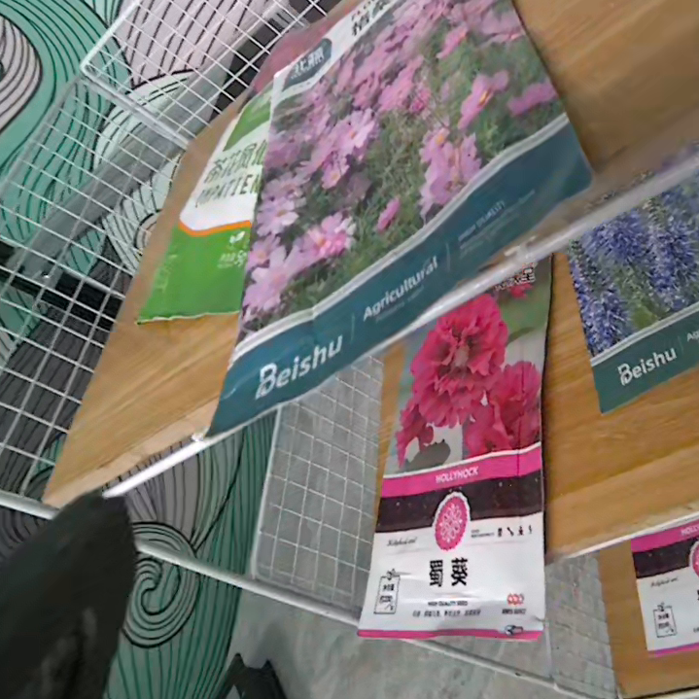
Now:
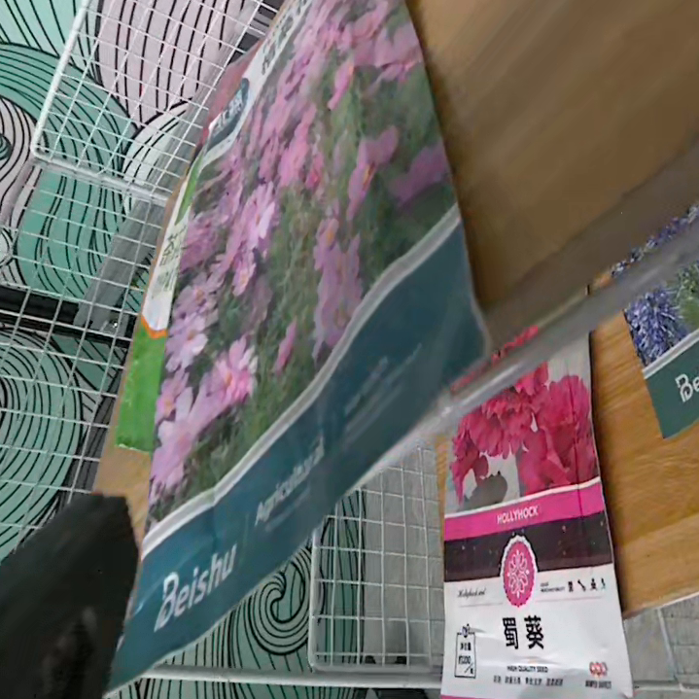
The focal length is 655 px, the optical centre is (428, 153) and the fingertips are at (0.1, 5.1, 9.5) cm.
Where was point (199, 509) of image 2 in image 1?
[298, 321]
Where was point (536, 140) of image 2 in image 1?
[621, 83]
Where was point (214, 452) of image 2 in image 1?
[310, 287]
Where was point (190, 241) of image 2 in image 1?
[272, 150]
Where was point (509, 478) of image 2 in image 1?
[453, 444]
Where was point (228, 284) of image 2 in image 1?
[317, 180]
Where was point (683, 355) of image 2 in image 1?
[627, 349]
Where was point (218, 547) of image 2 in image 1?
[320, 341]
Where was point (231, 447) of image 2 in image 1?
[328, 282]
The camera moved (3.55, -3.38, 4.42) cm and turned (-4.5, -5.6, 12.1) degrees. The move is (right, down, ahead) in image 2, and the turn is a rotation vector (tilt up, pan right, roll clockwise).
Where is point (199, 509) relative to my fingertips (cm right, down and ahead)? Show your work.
In image 1: (298, 321)
Lens distortion: small
Corrected for the turn = (298, 321) rotated by (4.5, 5.6, -12.1) degrees = (396, 282)
Disparity in y = 282 - 509 = -227 px
Pixels from centre = 282 - 153 = 129 px
Depth = (focal length × move down - pixels from centre × move ahead) / disparity = (655 × (-3.38) - 129 × 4.42) / (-227) = (-2213.9 - 570.18) / (-227) = -2784.08 / (-227) = 12.3 cm
Right of the camera ≈ -4.3 cm
Down from the camera ≈ 6.3 cm
Offset = (right, down, depth) - fingertips = (-4.3, 6.3, 12.3) - (0.1, 5.1, 9.5) = (-4.4, 1.2, 2.8) cm
Is that point where the fingertips would close? no
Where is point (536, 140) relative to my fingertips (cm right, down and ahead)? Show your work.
In image 1: (621, 83)
Lens distortion: small
Corrected for the turn = (621, 83) rotated by (4.5, 5.6, -12.1) degrees = (670, -20)
Disparity in y = -20 - 140 = -160 px
Pixels from centre = -20 - 153 = -173 px
Depth = (focal length × move down - pixels from centre × move ahead) / disparity = (655 × (-3.38) - (-173) × 4.42) / (-160) = (-2213.9 - (-764.66)) / (-160) = -1449.24 / (-160) = 9.1 cm
Right of the camera = (x - centre x) × depth / focal length = (536 - 428) × 9.1 / 655 = 1.5 cm
Down from the camera = (y - centre y) × depth / focal length = (140 - 153) × 9.1 / 655 = -0.2 cm
Offset = (right, down, depth) - fingertips = (1.5, -0.2, 9.1) - (0.1, 5.1, 9.5) = (1.4, -5.3, -0.4) cm
Is that point where the fingertips would close? no
